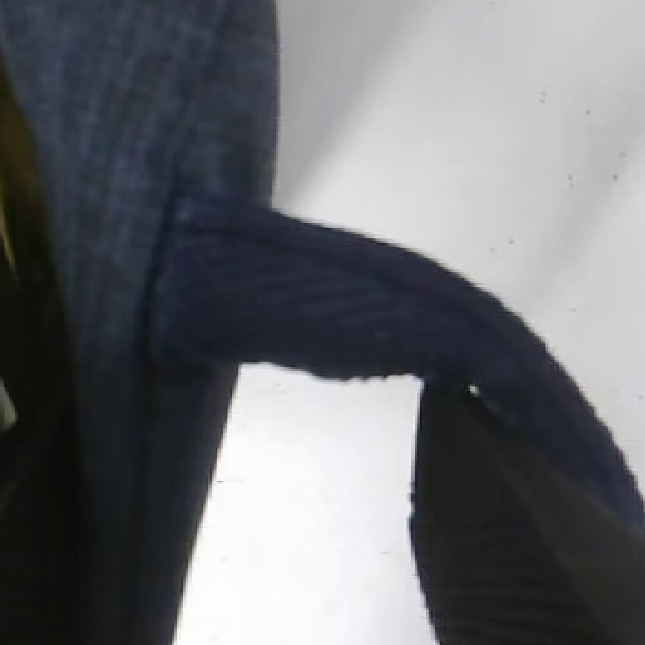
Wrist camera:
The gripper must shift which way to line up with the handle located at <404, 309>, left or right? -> Right
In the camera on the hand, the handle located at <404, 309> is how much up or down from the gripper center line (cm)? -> Up by 2.7cm
